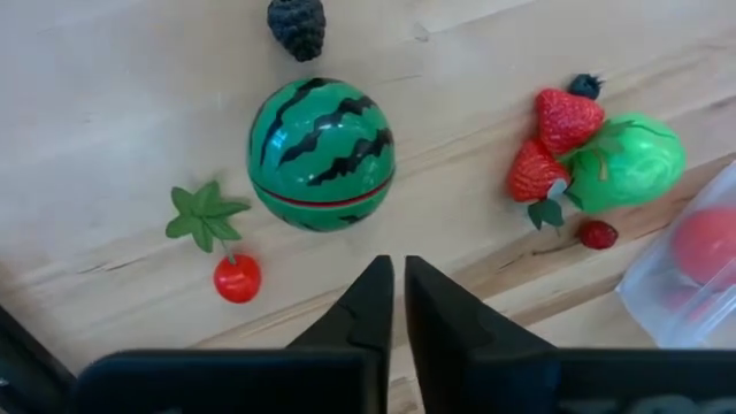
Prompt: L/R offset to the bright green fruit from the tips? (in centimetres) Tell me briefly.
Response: Looks like 12.1 cm right.

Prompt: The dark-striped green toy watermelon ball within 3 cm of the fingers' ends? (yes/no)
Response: no

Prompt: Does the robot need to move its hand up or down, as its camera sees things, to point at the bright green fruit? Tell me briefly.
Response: Up, in the image.

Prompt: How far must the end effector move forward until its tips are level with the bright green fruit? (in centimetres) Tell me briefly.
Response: 8.9 cm or so.

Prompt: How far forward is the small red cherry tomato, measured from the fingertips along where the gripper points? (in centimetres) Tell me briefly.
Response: 7.1 cm in the pointing direction.

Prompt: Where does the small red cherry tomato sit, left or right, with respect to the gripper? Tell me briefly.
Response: Hmm, left.

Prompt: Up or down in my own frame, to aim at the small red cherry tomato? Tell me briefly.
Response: Down, toward the small red cherry tomato.

